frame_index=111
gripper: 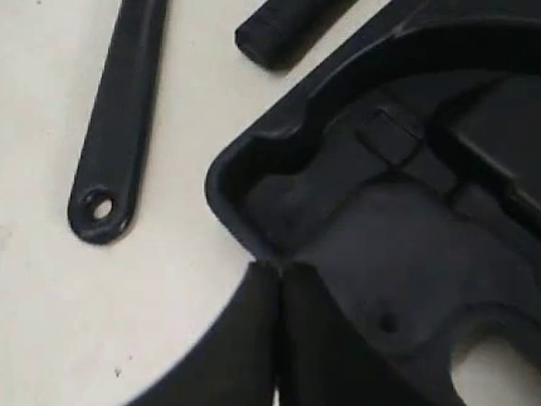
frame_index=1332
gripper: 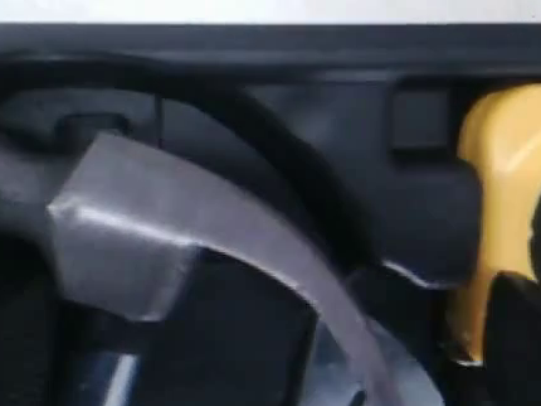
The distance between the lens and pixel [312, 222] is 13 cm.
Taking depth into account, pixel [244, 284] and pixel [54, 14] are 7 cm apart.
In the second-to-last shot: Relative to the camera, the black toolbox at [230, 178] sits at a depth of 21 cm.
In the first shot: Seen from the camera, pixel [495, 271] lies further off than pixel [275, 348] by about 8 cm.
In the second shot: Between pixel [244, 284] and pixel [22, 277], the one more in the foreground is pixel [22, 277].
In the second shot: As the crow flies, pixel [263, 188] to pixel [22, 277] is 5 cm.
